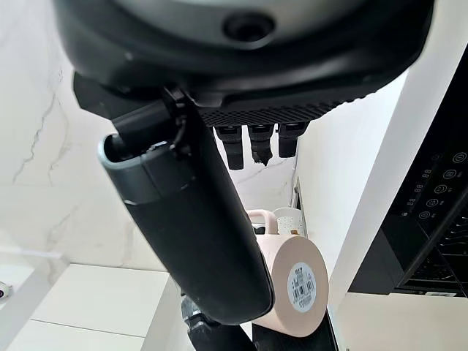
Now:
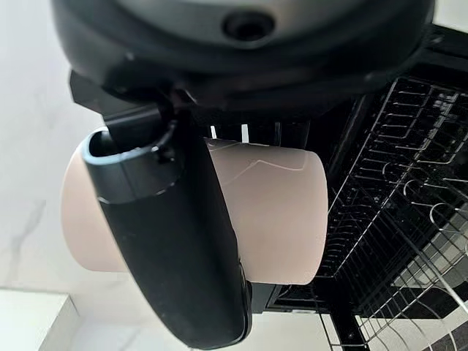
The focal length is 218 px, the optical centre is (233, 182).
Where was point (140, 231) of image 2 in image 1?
on the gripper
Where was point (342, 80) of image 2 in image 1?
on the gripper
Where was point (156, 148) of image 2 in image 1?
moved
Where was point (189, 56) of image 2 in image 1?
on the gripper
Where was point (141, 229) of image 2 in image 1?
on the gripper
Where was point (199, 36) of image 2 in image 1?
on the gripper
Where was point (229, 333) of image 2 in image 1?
on the gripper
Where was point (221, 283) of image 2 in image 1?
on the gripper
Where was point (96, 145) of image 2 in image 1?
on the gripper
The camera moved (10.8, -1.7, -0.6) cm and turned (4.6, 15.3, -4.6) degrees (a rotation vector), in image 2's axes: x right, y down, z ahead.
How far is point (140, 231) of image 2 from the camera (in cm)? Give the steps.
In image 1: it moves with the camera, so can't triangulate
Estimated depth ≈ 6.0 cm
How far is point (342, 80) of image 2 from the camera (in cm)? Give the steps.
In image 1: it moves with the camera, so can't triangulate
Estimated depth ≈ 4.9 cm
